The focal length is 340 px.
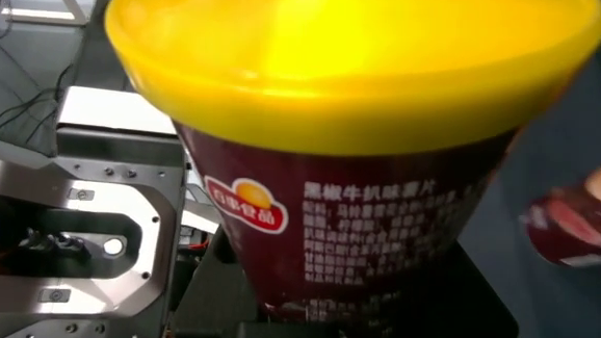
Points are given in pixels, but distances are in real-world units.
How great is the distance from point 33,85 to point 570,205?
166.0cm

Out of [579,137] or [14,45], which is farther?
[14,45]

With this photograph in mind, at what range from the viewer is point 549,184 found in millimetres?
302

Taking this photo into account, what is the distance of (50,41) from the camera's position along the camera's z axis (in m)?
1.406

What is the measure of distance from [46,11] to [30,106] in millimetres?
487

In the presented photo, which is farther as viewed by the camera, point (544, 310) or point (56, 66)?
point (56, 66)

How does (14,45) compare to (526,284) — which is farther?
(14,45)

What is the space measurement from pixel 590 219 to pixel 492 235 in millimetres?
65

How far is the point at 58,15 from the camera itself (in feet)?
4.765

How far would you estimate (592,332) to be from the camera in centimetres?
25.9

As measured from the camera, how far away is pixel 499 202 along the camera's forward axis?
28.9 centimetres

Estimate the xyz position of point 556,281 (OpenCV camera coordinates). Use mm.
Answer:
(201, 88, 270)

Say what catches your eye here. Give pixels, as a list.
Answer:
- maroon chip can [359, 195]

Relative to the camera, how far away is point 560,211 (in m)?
0.247

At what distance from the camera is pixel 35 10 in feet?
4.808

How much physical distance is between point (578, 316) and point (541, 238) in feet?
0.215

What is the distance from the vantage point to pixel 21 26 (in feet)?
4.702

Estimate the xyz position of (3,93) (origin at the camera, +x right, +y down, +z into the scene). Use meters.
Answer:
(-1.132, -0.289, 1.289)
